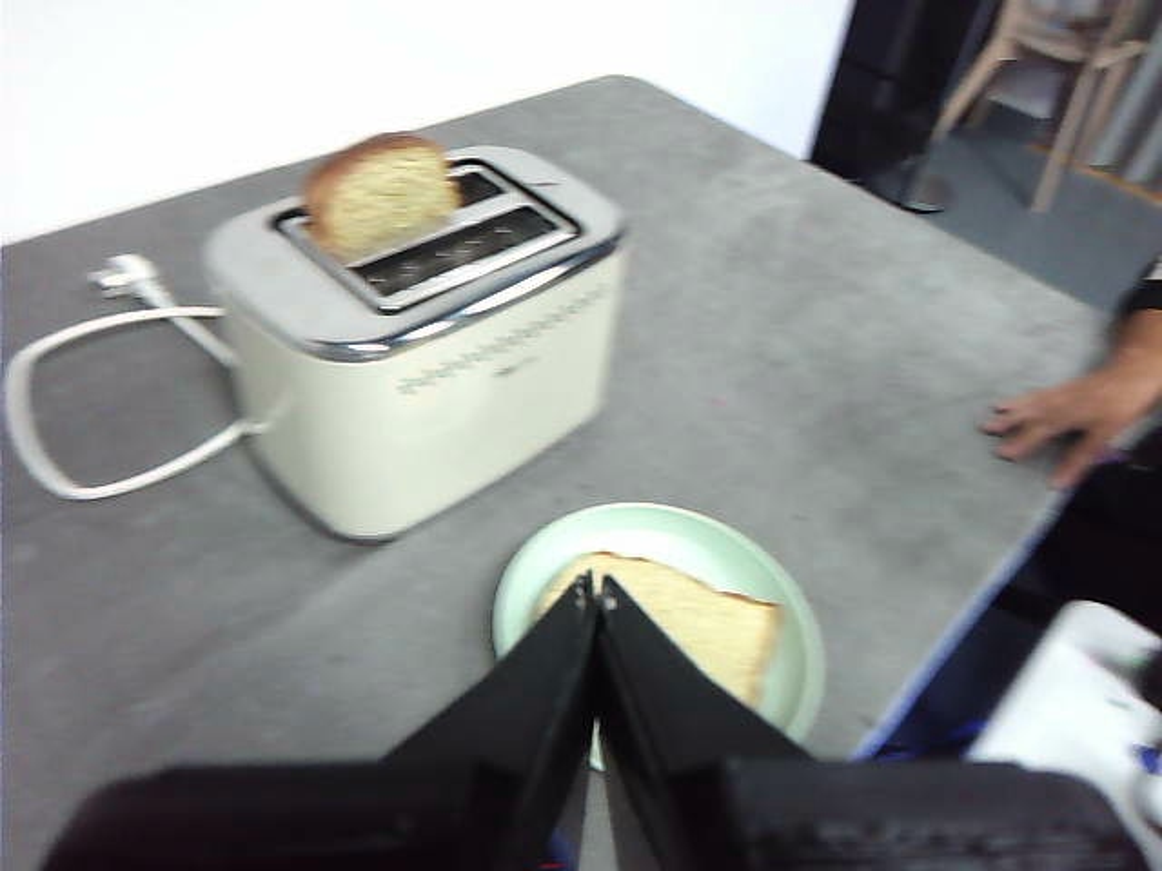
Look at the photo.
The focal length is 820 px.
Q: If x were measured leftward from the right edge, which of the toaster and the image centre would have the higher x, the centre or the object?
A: the object
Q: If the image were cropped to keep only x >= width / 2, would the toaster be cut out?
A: yes
